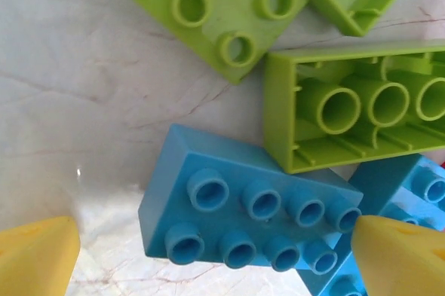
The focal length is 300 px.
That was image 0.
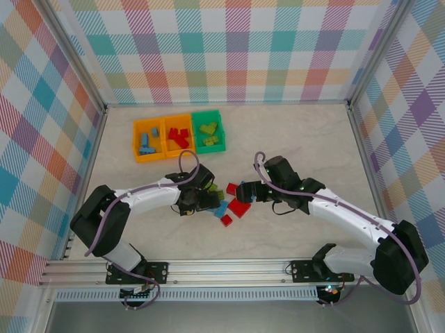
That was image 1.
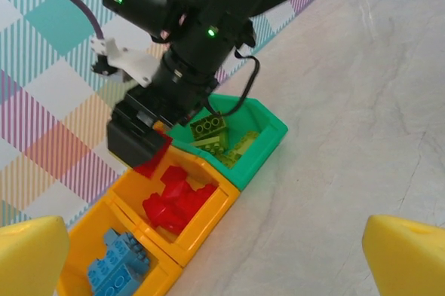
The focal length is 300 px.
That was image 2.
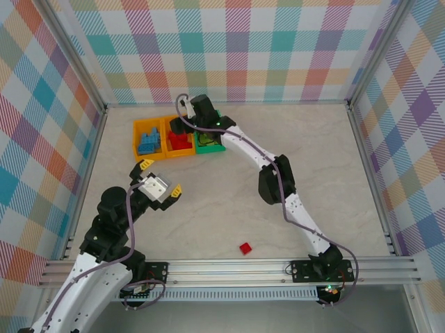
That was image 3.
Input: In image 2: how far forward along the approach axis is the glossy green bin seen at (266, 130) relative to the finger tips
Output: 31.8 cm along the approach axis.
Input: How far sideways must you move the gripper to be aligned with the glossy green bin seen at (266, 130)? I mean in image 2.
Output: Estimate: 7.9 cm right.
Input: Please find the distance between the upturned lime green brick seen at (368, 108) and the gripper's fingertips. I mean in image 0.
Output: The upturned lime green brick seen at (368, 108) is 5.8 cm away.
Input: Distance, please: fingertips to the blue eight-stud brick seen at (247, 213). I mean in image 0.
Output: It measures 1.9 cm.
